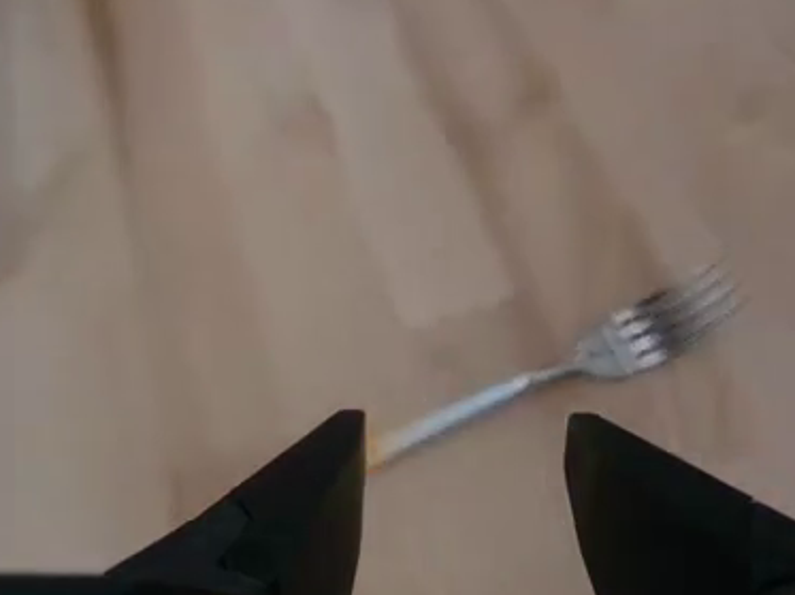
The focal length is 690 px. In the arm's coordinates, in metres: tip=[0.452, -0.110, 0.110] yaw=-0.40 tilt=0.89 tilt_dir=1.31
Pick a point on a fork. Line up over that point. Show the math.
Fork: at (651, 331)
Where the gripper would land: (515, 582)
Gap right in the image ≈ 0.050 m
Gap up in the image ≈ 0.077 m
Image right, in the arm's axes = (cos(yaw), sin(yaw)) = (cos(-0.40), sin(-0.40)) = (0.921, -0.389)
Image up, in the arm's axes = (-sin(yaw), cos(yaw)) = (0.389, 0.921)
Move = gap right × image right + gap up × image up = 0.050 × (0.921, -0.389) + 0.077 × (0.389, 0.921) = (0.076, 0.051) m
Target = tip + move = (0.452, -0.110) + (0.076, 0.051) = (0.528, -0.059) m
Distance to move = √(0.076² + 0.051²) = 0.092 m
Lined up already (within 0.02 m)? 0.092 ≥ 0.02, so no
